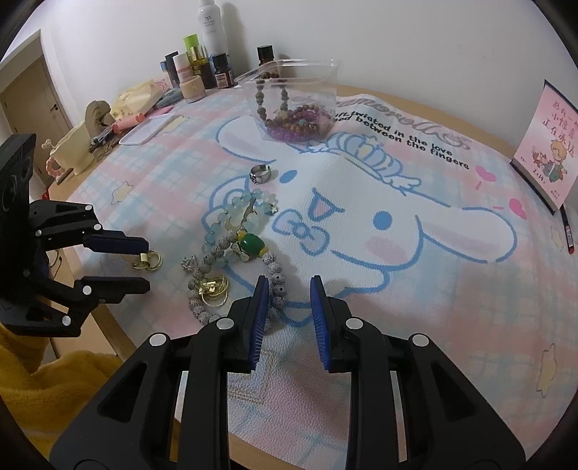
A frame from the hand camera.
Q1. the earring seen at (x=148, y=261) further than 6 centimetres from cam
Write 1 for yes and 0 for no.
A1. 1

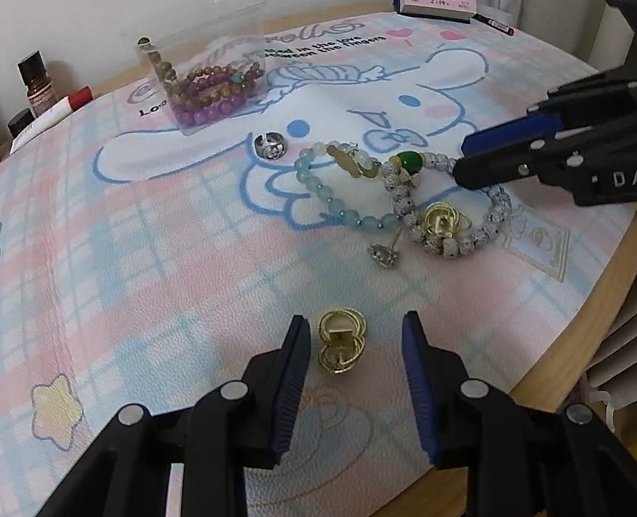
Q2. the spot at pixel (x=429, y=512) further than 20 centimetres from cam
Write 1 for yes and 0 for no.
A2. 0

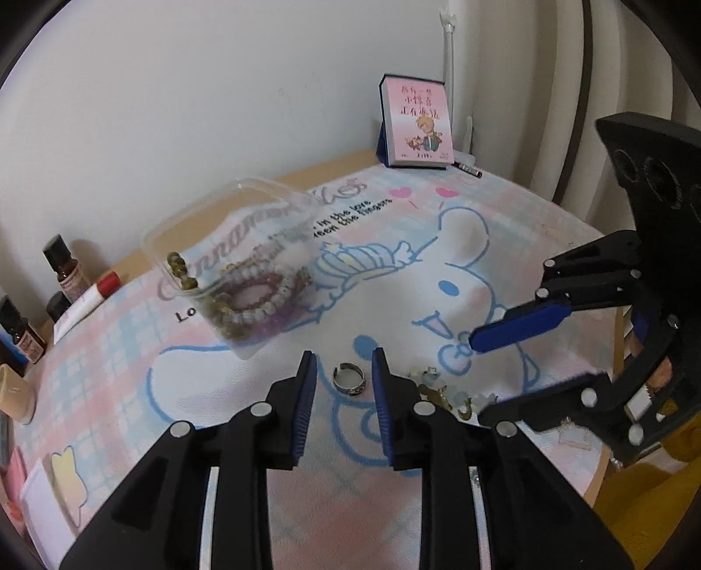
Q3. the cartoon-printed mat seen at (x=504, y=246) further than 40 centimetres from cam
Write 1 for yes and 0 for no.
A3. 0

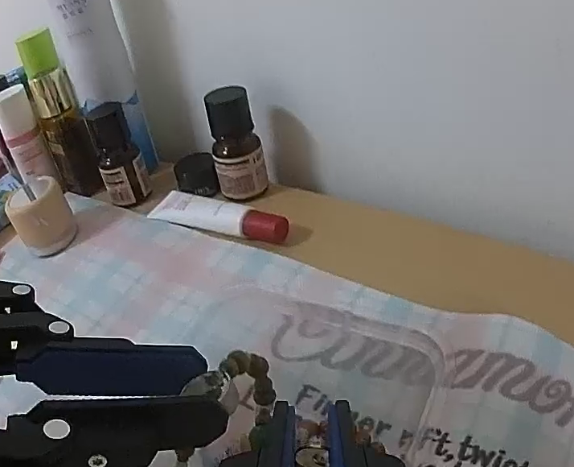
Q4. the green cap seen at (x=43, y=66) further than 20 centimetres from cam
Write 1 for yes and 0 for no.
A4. 1

